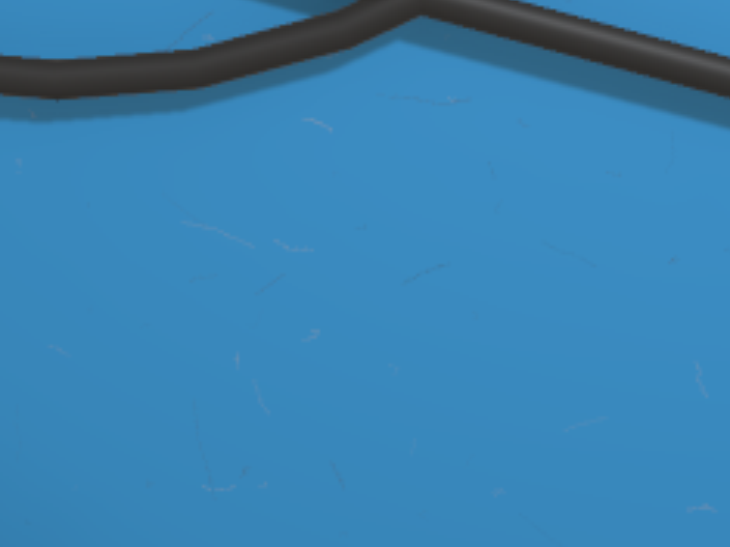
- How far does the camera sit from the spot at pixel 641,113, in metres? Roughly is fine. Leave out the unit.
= 0.21
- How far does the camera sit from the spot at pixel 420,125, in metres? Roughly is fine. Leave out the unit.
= 0.21
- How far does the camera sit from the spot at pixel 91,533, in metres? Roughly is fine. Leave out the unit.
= 0.23
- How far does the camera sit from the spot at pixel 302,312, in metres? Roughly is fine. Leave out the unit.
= 0.22
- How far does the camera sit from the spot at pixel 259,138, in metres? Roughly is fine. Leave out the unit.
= 0.21
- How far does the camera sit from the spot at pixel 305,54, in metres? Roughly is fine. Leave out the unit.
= 0.20
